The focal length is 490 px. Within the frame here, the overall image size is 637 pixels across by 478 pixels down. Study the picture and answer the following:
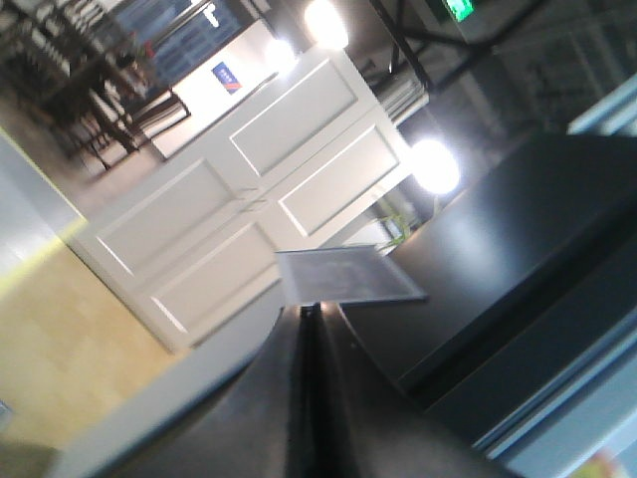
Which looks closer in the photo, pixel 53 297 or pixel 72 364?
pixel 72 364

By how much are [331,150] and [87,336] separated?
1.45m

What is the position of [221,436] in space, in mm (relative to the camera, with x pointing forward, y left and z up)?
(65, 11, -29)

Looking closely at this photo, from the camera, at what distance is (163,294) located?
3105 millimetres

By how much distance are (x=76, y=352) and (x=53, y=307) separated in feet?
1.09

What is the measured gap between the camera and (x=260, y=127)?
239.8 centimetres

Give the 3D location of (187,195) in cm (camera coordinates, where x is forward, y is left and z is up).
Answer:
(303.3, 73.8, 14.3)

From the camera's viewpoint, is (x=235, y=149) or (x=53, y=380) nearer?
(x=53, y=380)

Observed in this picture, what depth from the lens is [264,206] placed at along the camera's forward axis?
8.041ft

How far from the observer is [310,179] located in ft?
8.05

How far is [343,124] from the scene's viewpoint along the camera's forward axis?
94.38 inches

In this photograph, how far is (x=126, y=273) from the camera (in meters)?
3.04

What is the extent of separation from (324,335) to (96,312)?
9.512 ft

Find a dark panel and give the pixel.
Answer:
[518,228]

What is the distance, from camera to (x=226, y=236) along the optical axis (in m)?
3.12

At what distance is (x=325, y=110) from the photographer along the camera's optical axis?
2.39m

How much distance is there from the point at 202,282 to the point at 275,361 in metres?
3.15

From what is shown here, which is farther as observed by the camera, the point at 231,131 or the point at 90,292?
the point at 90,292
